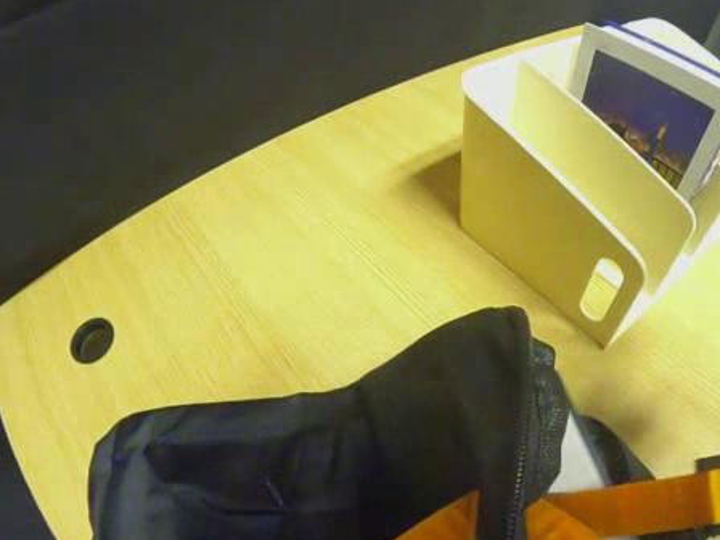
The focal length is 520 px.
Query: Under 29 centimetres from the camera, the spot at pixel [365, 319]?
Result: No.
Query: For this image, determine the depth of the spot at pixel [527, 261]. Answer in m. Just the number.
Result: 0.448
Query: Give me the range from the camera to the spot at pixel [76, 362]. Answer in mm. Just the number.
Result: 459
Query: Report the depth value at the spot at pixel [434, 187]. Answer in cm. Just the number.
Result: 56.1
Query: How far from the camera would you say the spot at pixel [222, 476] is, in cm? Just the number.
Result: 32.4
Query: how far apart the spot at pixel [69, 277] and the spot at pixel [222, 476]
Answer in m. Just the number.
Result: 0.346
